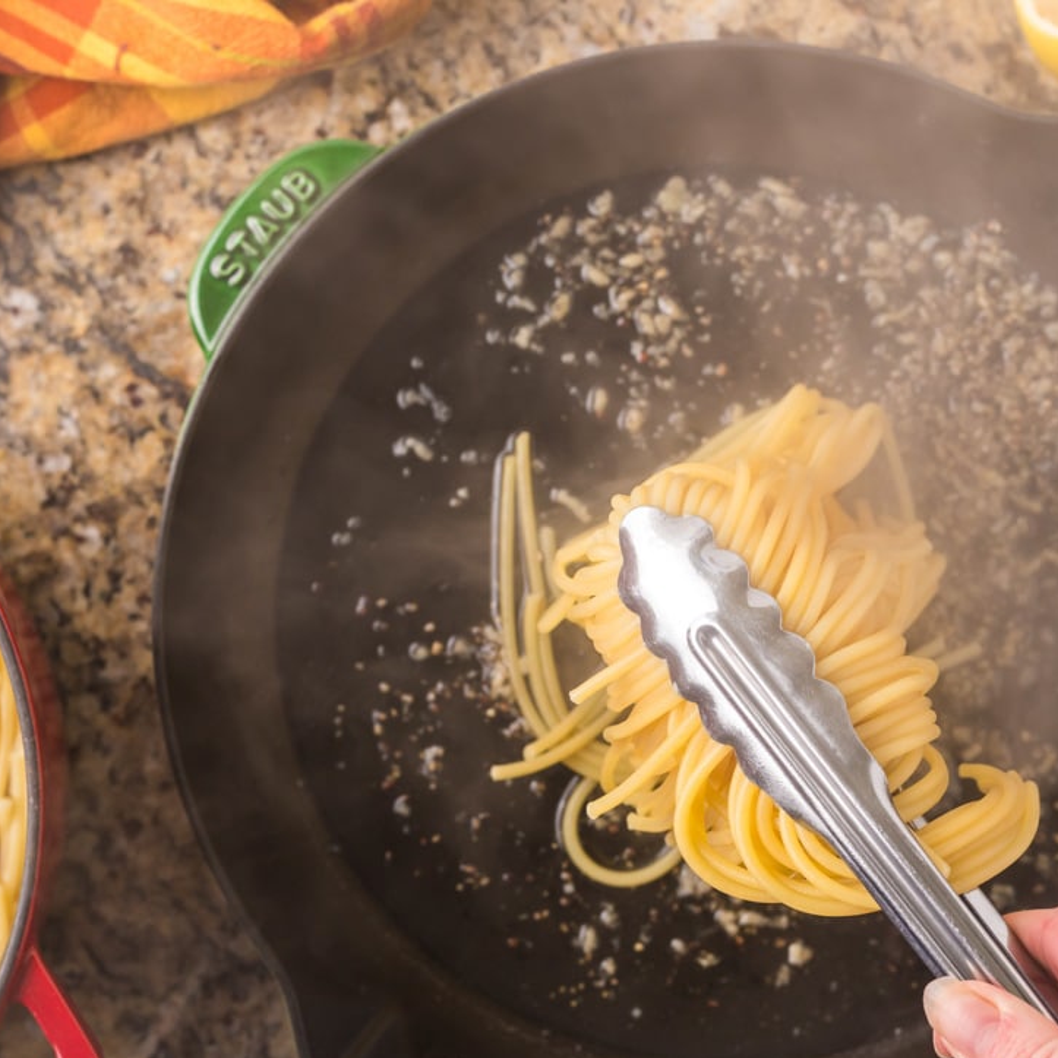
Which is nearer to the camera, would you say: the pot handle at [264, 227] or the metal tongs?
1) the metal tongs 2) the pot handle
1)
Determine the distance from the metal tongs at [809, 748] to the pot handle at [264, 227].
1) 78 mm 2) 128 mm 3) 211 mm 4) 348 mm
3)
